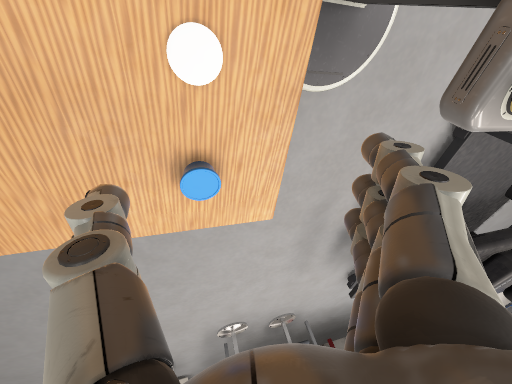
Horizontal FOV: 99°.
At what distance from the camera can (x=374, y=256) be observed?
9.8 cm

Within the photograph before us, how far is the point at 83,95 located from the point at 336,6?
0.94 m

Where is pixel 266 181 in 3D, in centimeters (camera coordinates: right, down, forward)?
(3.3, -3.3, 69.8)

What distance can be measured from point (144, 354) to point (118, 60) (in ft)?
1.65

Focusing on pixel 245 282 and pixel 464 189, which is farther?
pixel 245 282

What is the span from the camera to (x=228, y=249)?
6.997ft

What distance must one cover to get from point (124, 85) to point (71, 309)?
1.588 ft

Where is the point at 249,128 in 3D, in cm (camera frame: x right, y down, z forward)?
(-1.7, -16.3, 56.5)

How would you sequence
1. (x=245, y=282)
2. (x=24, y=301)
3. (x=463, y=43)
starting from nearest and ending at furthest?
(x=463, y=43) < (x=24, y=301) < (x=245, y=282)

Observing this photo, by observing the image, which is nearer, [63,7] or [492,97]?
[63,7]

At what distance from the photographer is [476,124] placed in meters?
0.42

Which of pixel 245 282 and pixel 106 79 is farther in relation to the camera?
pixel 245 282

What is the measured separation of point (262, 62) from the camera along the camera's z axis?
18.65 inches

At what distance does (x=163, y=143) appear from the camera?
0.53m

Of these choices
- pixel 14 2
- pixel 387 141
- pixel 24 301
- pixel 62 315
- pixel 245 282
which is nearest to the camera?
pixel 62 315

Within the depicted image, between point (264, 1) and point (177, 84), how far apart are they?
0.23 metres

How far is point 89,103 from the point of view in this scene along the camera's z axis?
437 millimetres

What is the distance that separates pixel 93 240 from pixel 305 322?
198.65 inches

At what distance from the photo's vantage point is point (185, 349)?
357.1 cm

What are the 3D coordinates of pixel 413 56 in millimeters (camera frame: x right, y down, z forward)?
(974, -838, 1362)

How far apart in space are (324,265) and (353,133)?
6.397 feet

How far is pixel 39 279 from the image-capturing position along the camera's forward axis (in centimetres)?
171.5

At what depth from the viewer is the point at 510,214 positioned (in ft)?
11.88
